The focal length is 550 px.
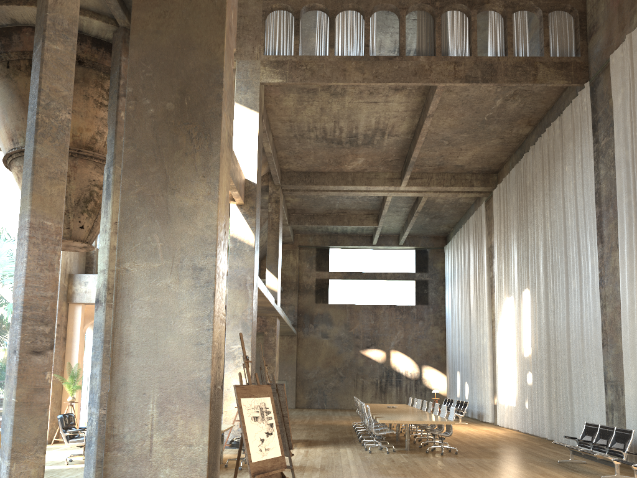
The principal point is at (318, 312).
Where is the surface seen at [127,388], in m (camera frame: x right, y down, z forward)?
(-2.01, 0.79, 5.73)

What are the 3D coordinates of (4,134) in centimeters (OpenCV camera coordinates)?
(-470, -267, 817)

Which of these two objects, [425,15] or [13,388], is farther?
[425,15]

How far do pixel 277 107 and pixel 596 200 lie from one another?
888 centimetres

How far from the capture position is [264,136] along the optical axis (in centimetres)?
1649

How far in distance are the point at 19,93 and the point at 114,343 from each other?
451 centimetres

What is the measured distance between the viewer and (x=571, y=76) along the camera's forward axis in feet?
43.4

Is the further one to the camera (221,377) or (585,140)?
(585,140)

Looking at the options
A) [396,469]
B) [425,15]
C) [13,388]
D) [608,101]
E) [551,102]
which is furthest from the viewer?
[551,102]

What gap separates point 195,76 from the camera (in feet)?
20.1

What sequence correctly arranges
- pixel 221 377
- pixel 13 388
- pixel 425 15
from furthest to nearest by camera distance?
pixel 425 15 > pixel 221 377 > pixel 13 388

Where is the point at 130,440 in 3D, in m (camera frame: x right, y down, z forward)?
(-1.95, 1.32, 5.67)

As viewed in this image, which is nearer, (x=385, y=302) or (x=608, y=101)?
(x=608, y=101)

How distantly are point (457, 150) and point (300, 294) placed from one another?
526 inches

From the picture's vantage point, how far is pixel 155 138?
605cm

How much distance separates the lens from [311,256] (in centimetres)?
2996

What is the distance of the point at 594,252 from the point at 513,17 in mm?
6353

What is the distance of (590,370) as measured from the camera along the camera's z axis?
1261 centimetres

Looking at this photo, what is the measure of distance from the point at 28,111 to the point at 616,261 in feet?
37.2

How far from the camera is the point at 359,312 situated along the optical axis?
29543mm

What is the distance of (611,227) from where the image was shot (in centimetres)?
1204

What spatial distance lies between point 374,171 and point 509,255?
232 inches

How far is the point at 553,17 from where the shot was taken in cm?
1378
